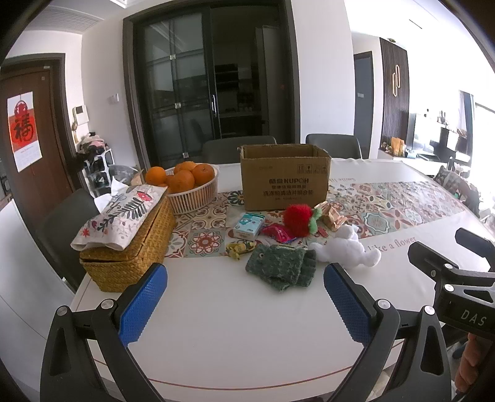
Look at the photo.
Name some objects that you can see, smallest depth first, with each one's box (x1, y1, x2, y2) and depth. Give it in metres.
1. white floral cloth: [71, 184, 166, 251]; 0.260 m
2. woven wicker basket: [80, 195, 175, 292]; 0.273 m
3. white plush toy: [308, 225, 381, 269]; 0.315 m
4. green fabric cloth: [246, 244, 316, 292]; 0.322 m
5. yellow toy: [226, 240, 256, 261]; 0.379 m
6. red plush toy: [283, 204, 321, 237]; 0.403 m
7. pink plastic packet: [261, 223, 297, 244]; 0.407 m
8. brown cardboard box: [240, 144, 331, 211]; 0.466 m
9. orange fruit: [169, 170, 195, 194]; 0.492 m
10. white plastic basket: [166, 165, 219, 215]; 0.525 m
11. orange fruit: [191, 163, 215, 186]; 0.530 m
12. orange fruit: [174, 161, 196, 174]; 0.565 m
13. orange fruit: [145, 166, 167, 186]; 0.568 m
14. dark gray chair: [202, 136, 276, 164]; 0.885 m
15. dark gray chair: [306, 134, 362, 159]; 0.943 m
16. brown cardboard box: [131, 169, 145, 186]; 1.652 m

